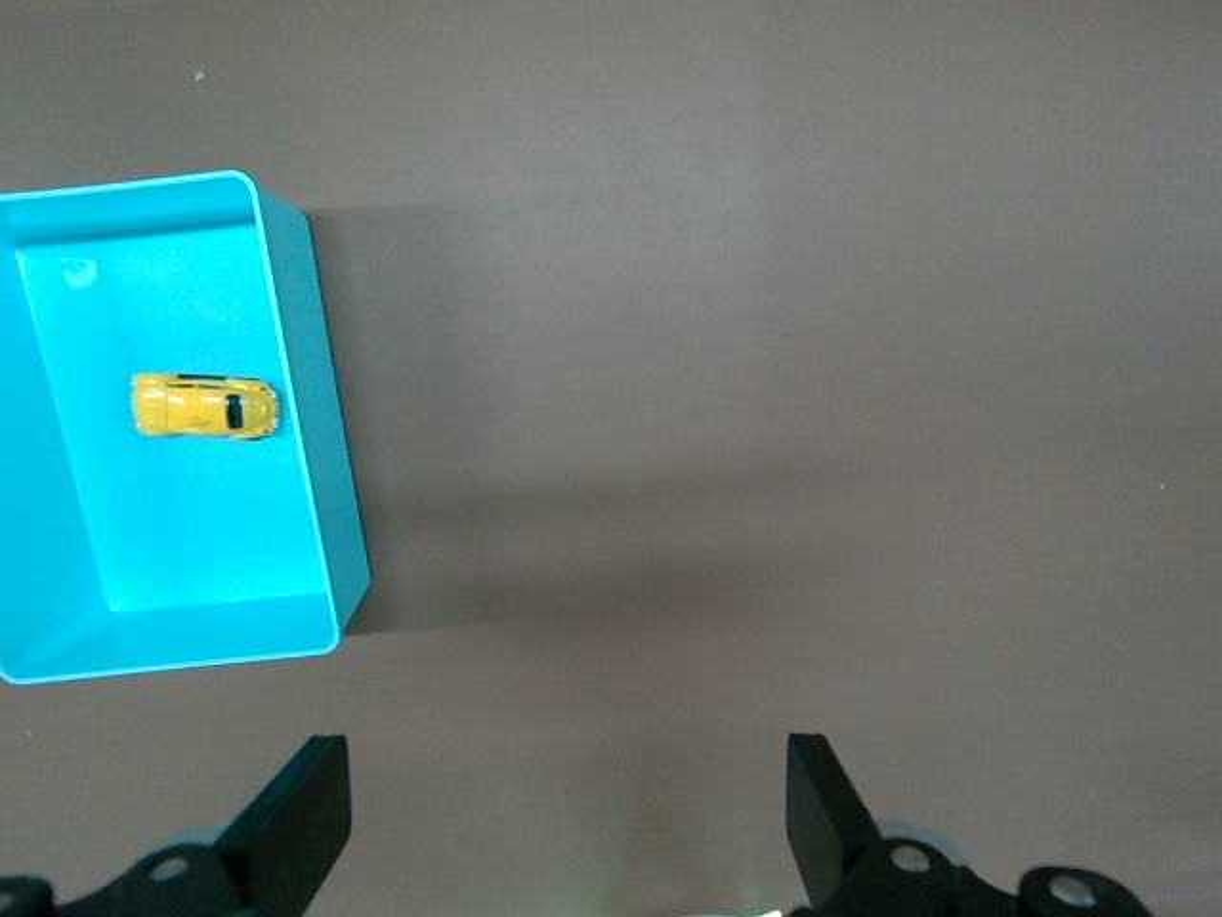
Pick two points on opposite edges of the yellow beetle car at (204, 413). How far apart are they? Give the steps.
Real size ~ 4.3 cm
Opposite edges: (203, 435), (206, 377)
Size in the image = sqrt((206 - 203)**2 + (435 - 377)**2) = 58 px
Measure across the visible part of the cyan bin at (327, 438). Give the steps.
Real size ~ 32.7 cm
Opposite edges: (140, 181), (189, 668)
Size in the image = sqrt((189 - 140)**2 + (668 - 181)**2) = 489 px
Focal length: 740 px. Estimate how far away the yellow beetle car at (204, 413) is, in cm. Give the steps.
Depth = focal length * real size / size in the image = 740 * 4.3 / 58 = 54.9 cm
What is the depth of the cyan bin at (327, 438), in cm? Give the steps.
Depth = focal length * real size / size in the image = 740 * 32.7 / 489 = 49.5 cm
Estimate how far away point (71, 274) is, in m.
0.554
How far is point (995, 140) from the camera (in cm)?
53.9
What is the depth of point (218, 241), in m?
0.551
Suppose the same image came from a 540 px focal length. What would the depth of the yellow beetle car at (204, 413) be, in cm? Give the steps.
Depth = focal length * real size / size in the image = 540 * 4.3 / 58 = 40.0 cm
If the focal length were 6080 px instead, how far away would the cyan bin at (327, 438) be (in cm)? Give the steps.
Depth = focal length * real size / size in the image = 6080 * 32.7 / 489 = 406.6 cm
